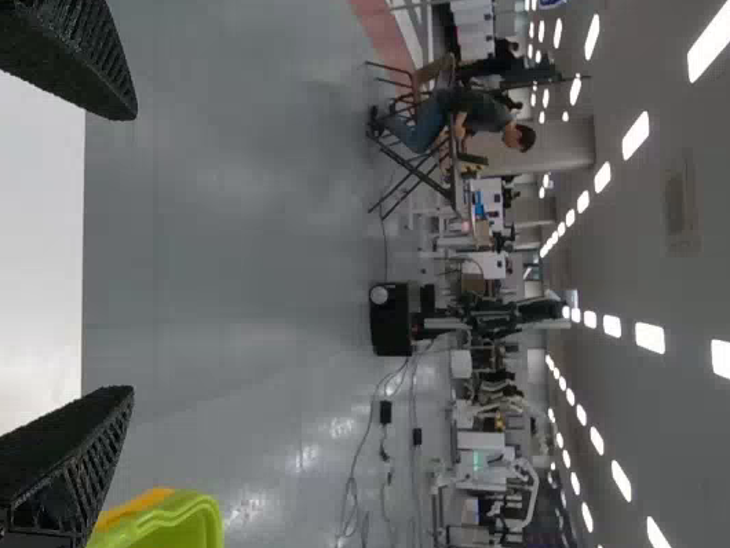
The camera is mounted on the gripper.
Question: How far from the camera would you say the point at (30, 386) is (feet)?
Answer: 1.5 feet

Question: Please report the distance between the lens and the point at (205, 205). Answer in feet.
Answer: 6.9 feet

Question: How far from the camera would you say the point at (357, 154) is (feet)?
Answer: 14.2 feet

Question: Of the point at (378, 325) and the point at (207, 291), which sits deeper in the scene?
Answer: The point at (378, 325)

